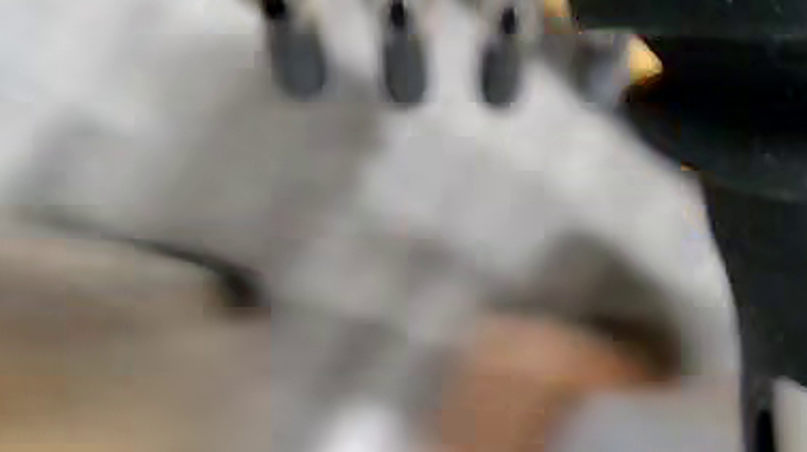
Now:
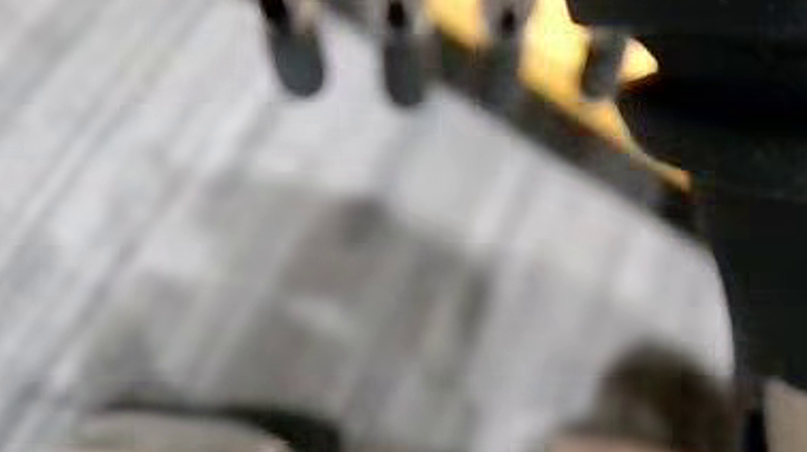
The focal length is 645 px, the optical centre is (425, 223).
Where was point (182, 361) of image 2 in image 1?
[102, 198]
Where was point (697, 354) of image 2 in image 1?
[628, 246]
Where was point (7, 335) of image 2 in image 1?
out of view
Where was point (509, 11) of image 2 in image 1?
on the gripper
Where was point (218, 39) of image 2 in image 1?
out of view
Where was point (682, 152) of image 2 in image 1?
on the gripper
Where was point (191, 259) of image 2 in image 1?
[116, 96]
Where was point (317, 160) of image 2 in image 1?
hidden
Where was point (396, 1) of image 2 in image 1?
on the gripper
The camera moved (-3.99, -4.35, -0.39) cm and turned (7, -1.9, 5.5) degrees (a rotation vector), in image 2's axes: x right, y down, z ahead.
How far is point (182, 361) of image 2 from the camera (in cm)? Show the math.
In image 1: (102, 198)
Lens distortion: small
Without the rotation = (102, 198) rotated by (-7, 1.9, -5.5) degrees = (129, 306)
Disparity in y = 306 - 361 = -55 px
Pixels from centre = 306 - 223 = 83 px
Depth = (focal length * move down - pixels from centre * move ahead) / disparity = (645 * (-4.35) - 83 * (-0.39)) / (-55) = (-2805.75 - (-32.37)) / (-55) = -2773.38 / (-55) = 50.4 cm
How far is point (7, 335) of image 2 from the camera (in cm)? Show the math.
In image 1: out of view, so can't triangulate
Depth by eye ~ 48.1 cm
